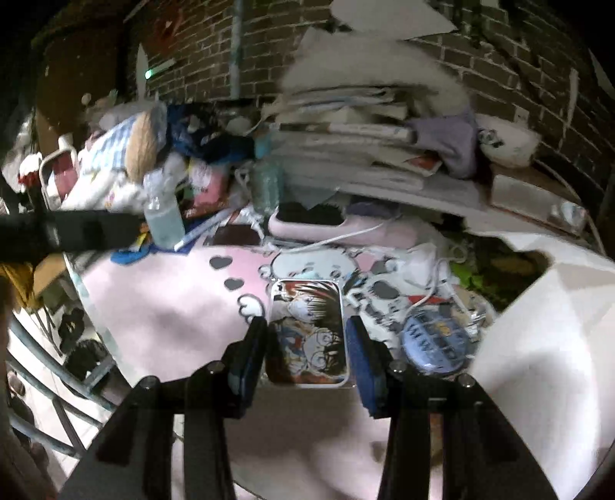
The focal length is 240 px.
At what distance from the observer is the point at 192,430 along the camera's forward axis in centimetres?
4.5

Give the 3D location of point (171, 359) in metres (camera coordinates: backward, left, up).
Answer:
(-0.143, 0.102, -0.072)

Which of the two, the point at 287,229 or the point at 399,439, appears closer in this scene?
the point at 399,439

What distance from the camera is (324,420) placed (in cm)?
12.8

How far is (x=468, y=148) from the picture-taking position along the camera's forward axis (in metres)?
0.22

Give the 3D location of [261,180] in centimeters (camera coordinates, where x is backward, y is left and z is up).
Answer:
(-26.1, 5.5, 9.6)

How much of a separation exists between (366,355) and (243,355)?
1.90 inches

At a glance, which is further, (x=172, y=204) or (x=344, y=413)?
(x=172, y=204)

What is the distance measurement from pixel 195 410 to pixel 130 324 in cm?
15.3

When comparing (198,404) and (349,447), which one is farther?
(349,447)

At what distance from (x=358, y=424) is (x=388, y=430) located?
23mm

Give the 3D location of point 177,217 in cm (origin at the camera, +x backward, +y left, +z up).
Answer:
(-22.4, 14.1, 4.9)

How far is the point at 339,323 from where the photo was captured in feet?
0.40

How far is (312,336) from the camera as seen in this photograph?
0.12 m

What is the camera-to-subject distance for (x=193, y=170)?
0.24m

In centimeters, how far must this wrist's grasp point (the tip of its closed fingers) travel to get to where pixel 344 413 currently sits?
7.0

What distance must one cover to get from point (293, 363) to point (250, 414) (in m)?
0.06

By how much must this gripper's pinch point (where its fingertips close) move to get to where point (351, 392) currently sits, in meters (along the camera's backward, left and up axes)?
(-0.020, -0.031, -0.057)

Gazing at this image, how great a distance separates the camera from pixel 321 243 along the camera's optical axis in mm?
256

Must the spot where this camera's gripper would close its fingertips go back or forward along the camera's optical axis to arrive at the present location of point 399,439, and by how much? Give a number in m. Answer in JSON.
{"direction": "back", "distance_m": 0.085}

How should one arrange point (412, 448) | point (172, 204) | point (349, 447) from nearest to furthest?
point (412, 448)
point (349, 447)
point (172, 204)

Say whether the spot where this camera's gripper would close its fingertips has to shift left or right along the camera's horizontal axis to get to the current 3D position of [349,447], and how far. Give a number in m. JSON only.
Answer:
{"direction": "right", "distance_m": 0.026}

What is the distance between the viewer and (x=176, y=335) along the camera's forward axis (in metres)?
0.16

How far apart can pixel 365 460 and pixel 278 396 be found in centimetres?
7.5

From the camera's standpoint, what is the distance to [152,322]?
157mm

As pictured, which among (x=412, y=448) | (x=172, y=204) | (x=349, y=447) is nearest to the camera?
(x=412, y=448)
